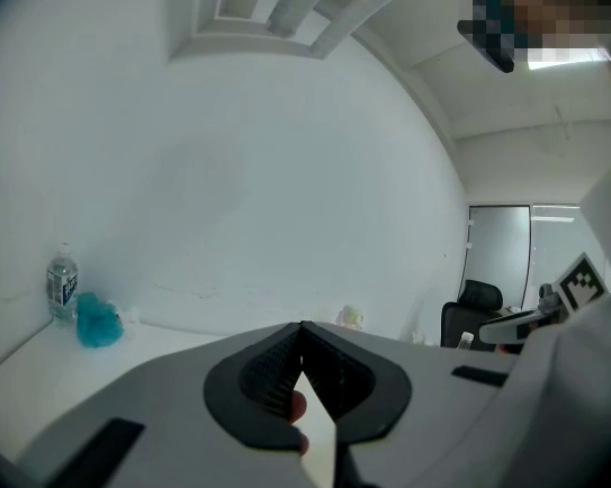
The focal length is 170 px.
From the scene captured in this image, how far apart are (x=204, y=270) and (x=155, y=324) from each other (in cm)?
23.2

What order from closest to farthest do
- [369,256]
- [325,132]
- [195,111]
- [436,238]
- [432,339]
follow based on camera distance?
[195,111]
[325,132]
[369,256]
[436,238]
[432,339]

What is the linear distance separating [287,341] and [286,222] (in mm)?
497

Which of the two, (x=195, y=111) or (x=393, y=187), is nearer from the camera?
(x=195, y=111)

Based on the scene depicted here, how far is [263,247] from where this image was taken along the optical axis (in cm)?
53.6

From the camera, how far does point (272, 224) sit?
0.543 m

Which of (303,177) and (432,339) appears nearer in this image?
(303,177)

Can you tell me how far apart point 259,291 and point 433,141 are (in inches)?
73.54

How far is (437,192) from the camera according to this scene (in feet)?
4.068

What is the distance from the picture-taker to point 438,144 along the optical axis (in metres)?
1.281

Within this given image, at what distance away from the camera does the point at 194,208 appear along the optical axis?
41.8 centimetres

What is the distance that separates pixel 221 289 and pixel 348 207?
1.887 feet

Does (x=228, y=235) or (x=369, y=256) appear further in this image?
(x=369, y=256)

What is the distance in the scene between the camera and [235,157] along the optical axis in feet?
1.509

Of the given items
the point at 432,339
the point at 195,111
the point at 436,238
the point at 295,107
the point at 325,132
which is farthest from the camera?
the point at 432,339

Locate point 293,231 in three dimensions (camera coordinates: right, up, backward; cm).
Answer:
(-4.3, 4.5, -58.3)

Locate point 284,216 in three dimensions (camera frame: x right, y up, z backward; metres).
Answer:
(-0.071, 0.093, -0.561)

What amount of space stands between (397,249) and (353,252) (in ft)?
1.225

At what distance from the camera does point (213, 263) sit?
46.1cm

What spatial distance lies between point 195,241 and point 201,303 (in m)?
0.189

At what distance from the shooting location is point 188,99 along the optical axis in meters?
0.354

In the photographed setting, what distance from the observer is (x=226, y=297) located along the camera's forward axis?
1.602 feet

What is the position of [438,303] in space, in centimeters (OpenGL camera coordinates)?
(137.1, -62.1, -147.8)
